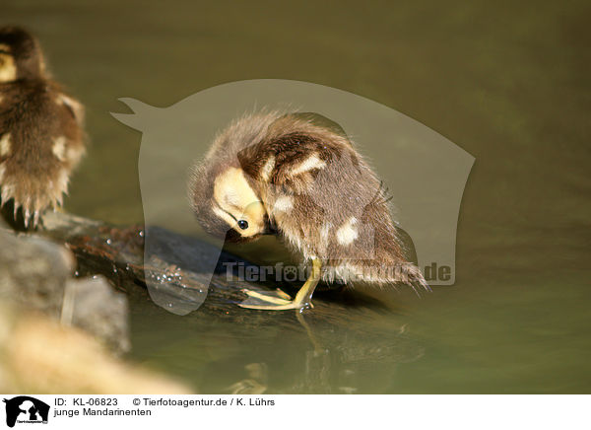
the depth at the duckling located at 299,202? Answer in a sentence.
Looking through the camera, the duckling located at 299,202 is about 346 mm away.

